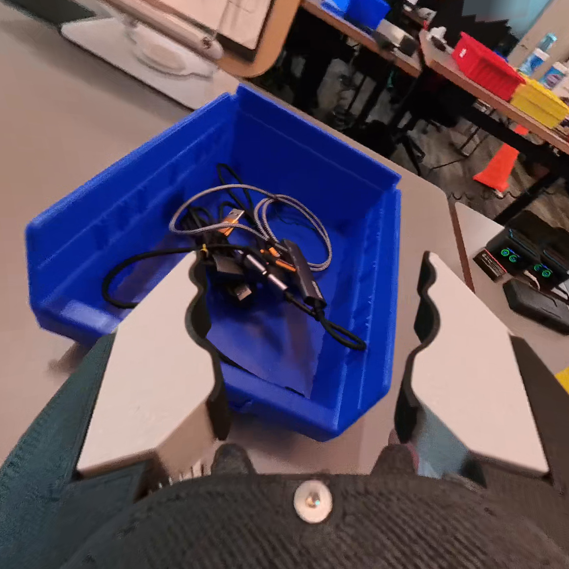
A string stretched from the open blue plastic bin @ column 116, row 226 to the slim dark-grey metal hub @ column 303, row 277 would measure 14.5 cm.
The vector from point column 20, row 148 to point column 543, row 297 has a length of 72.9 cm.
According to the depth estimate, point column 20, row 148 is 32.9 cm from the camera.
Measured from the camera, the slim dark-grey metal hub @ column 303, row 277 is 27.7 cm away.
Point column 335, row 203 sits 41.0 cm from the camera.
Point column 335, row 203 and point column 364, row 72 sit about 142.7 cm from each other.
